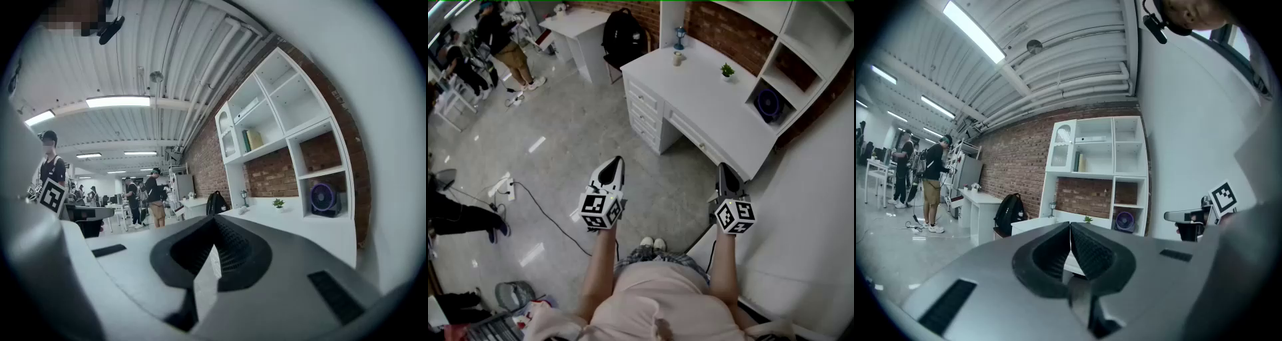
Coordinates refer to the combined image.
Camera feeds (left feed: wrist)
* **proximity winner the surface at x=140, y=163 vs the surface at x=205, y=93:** the surface at x=205, y=93
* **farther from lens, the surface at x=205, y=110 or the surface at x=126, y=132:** the surface at x=126, y=132
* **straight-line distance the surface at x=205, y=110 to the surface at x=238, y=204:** 1.86 meters
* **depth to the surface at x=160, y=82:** 1.45 meters
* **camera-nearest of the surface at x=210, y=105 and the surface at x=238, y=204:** the surface at x=238, y=204
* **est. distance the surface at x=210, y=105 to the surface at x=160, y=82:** 1.07 meters
